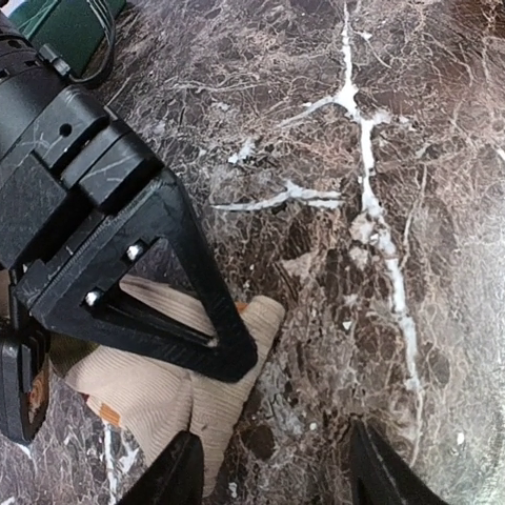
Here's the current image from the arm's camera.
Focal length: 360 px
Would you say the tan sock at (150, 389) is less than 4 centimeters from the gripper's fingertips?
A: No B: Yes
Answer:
A: No
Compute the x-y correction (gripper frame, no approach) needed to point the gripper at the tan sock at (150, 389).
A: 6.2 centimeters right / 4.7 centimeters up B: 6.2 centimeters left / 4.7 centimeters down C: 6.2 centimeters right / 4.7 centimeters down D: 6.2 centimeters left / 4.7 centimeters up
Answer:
B: 6.2 centimeters left / 4.7 centimeters down
